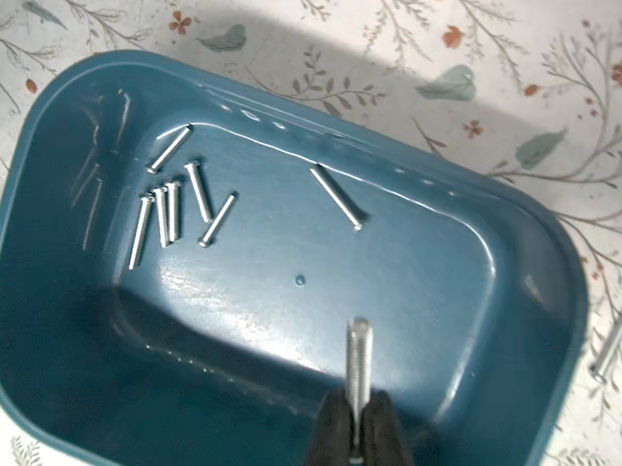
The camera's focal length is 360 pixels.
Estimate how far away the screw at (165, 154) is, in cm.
19.7
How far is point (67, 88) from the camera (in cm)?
14.8
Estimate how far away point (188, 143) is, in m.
0.21
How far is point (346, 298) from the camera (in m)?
0.21
